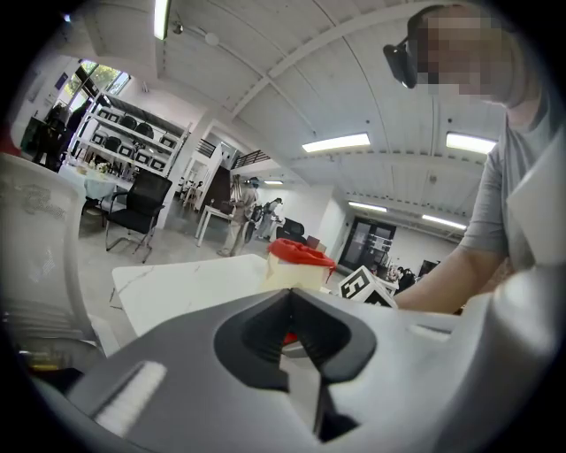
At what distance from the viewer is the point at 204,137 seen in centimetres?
616.1

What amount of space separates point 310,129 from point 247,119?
58.59 inches

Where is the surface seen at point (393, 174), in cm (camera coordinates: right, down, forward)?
(232.2, -106.0, 237.2)

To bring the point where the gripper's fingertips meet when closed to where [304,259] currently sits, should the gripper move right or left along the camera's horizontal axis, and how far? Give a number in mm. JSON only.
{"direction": "right", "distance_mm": 34}

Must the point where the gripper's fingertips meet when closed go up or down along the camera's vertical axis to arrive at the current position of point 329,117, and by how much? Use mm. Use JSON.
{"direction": "up", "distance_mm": 1791}

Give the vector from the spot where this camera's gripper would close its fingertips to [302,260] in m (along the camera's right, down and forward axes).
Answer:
(0.028, 0.034, 0.194)

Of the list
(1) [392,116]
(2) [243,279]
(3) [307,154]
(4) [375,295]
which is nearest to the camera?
(4) [375,295]

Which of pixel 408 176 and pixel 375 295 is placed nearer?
pixel 375 295

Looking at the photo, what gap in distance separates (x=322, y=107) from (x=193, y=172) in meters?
7.397

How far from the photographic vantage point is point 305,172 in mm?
4166

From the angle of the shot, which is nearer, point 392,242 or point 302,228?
point 302,228

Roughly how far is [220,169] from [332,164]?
6293 mm

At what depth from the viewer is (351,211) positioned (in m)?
4.929

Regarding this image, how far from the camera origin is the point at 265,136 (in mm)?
3021

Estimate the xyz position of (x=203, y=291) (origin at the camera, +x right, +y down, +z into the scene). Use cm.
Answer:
(-21.1, 17.5, 28.6)

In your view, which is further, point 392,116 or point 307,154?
point 307,154

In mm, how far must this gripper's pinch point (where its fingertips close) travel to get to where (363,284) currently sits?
127

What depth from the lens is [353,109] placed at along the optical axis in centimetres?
145.5

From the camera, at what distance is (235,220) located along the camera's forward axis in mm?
2360

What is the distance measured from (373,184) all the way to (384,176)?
1.762 ft

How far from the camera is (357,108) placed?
4.607ft

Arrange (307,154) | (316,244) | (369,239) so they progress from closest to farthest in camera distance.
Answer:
(307,154) < (316,244) < (369,239)

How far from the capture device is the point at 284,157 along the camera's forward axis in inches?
141.91

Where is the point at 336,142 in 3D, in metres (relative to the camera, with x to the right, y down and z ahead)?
(0.769, -1.246, 1.818)

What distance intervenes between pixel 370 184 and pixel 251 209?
312.5 centimetres

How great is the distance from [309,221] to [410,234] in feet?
12.182

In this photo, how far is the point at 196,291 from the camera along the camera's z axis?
0.272 meters
